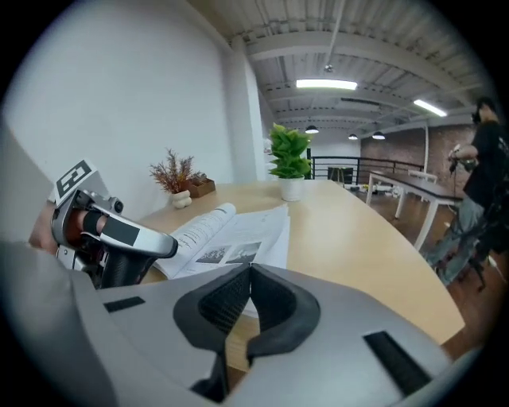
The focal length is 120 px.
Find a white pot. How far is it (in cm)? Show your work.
Pixel: (292, 187)
Opposite edges: (280, 190), (303, 188)
Size in pixels = sqrt((303 - 280)^2 + (190 - 188)^2) = 23 px
Physical size ≈ 8.9 cm
Distance from the camera = focal length * physical size / size in pixels = 120 * 8.9 / 23 = 46.4 cm
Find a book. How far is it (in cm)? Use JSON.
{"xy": [219, 238], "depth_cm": 26.5}
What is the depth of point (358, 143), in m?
4.079
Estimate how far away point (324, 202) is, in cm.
42.3
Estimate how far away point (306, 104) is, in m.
3.388
